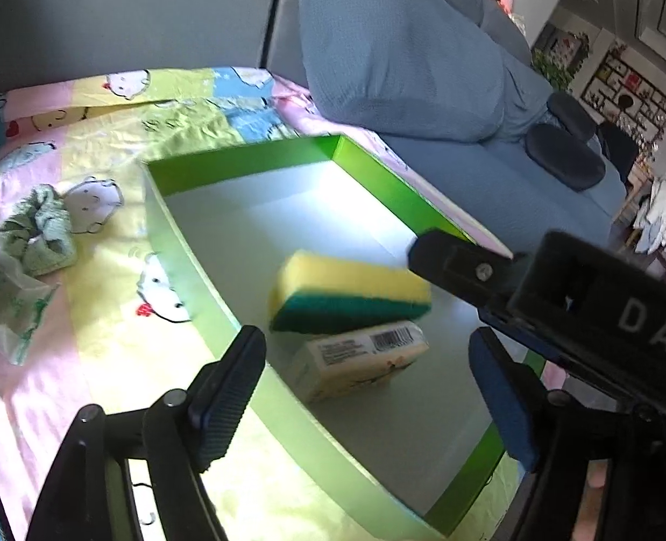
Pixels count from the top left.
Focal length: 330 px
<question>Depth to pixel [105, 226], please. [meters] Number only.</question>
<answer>0.230</answer>
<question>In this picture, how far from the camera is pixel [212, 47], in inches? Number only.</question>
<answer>17.3</answer>
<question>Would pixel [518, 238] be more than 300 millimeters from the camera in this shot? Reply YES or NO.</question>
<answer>YES</answer>
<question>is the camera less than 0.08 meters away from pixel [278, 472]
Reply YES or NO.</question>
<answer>NO</answer>
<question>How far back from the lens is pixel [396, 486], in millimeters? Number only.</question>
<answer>169</answer>
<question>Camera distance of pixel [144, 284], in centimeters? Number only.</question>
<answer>21.2</answer>
